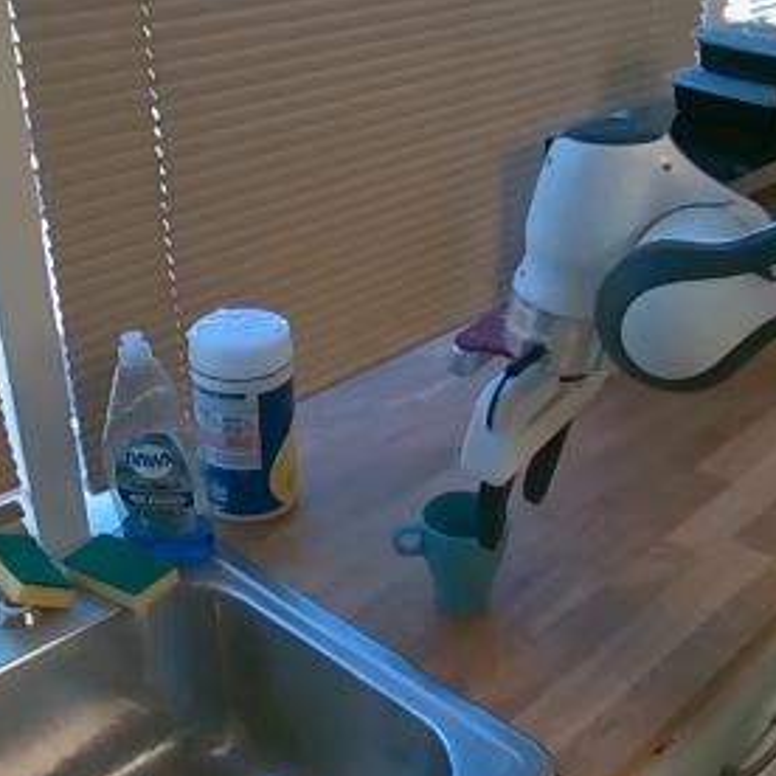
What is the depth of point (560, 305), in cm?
81.9
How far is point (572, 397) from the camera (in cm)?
91.9
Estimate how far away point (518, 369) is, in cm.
82.6
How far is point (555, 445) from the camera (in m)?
0.97
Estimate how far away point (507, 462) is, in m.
0.85
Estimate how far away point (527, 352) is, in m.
0.84
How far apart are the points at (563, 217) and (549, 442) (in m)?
0.25
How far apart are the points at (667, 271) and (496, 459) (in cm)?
20.2
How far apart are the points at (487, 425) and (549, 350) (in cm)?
7.4
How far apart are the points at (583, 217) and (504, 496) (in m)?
0.24
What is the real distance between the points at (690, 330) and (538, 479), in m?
0.32
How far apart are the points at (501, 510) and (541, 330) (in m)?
0.16
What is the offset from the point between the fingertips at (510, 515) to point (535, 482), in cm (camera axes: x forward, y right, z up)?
1.9, 2.5, 2.9
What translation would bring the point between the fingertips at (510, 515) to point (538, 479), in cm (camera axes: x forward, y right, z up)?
1.6, 2.7, 3.1
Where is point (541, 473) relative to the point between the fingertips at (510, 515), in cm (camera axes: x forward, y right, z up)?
1.1, 2.9, 3.6
